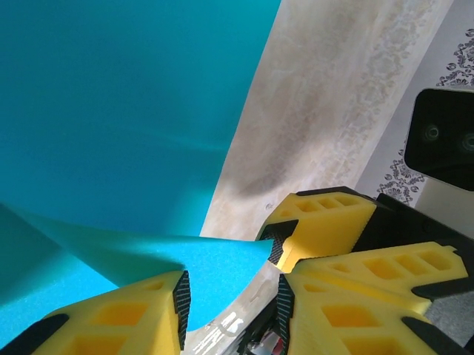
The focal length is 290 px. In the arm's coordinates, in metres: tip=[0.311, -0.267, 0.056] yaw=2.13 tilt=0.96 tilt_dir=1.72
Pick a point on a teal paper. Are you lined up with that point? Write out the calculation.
Teal paper: pixel (124, 92)
Going straight down, the gripper lands at: (199, 259)
Error right in the image ≈ 0.005 m (as if seen from straight overhead; perspective puts the point's pixel left of the landing spot)
Error up in the image ≈ 0.052 m
Image right, in the arm's axes = (cos(yaw), sin(yaw)) = (cos(2.13), sin(2.13)) = (-0.531, 0.848)
Image up, in the arm's axes = (-sin(yaw), cos(yaw)) = (-0.848, -0.531)
Move = error right × image right + error up × image up = 0.005 × (-0.531, 0.848) + 0.052 × (-0.848, -0.531) = (-0.047, -0.023) m
New position = tip + move = (0.311, -0.267) + (-0.047, -0.023) = (0.264, -0.290) m
Distance to move = √((-0.047)² + (-0.023)²) = 0.052 m
Lined up (within 0.02 m)? 0.052 ≥ 0.02, so no
